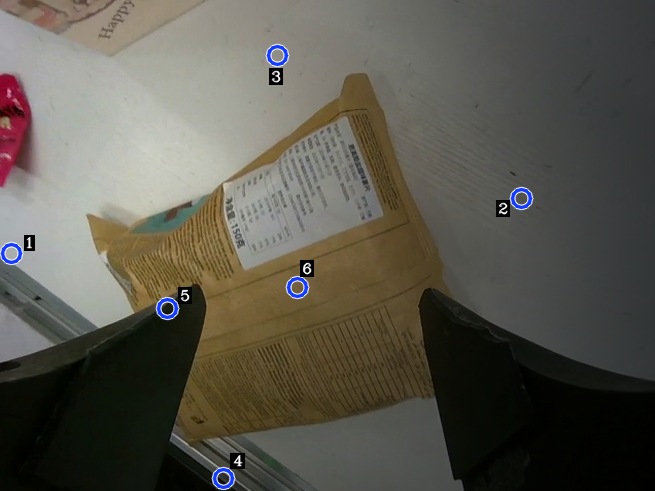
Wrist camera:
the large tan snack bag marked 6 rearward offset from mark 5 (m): 0.12
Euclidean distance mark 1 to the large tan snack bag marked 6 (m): 0.32
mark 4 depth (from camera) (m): 0.36
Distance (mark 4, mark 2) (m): 0.34
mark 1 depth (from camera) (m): 0.38
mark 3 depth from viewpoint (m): 0.30
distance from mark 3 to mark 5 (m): 0.24
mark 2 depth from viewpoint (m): 0.27
